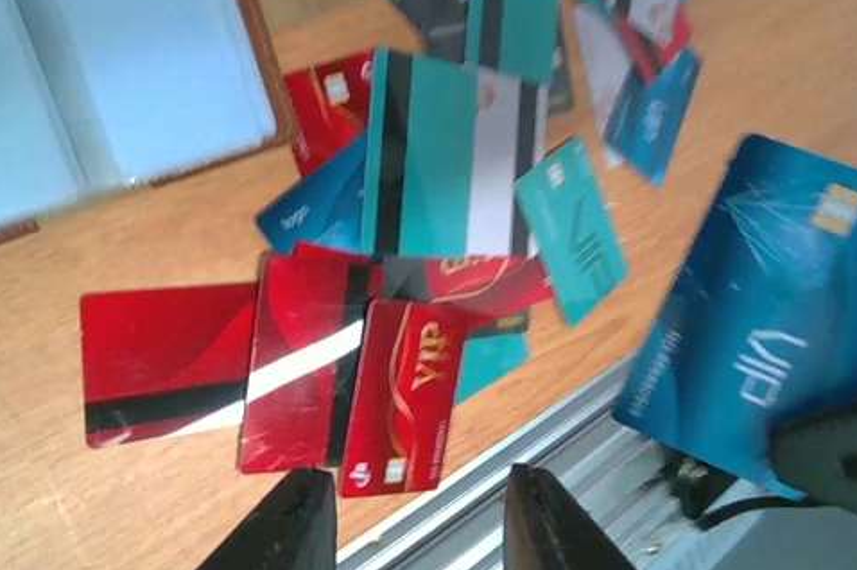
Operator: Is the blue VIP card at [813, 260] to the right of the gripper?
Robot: Yes
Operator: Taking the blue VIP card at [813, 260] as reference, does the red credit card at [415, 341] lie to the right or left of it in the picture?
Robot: left
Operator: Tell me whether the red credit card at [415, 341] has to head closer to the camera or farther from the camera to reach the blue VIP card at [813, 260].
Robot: closer
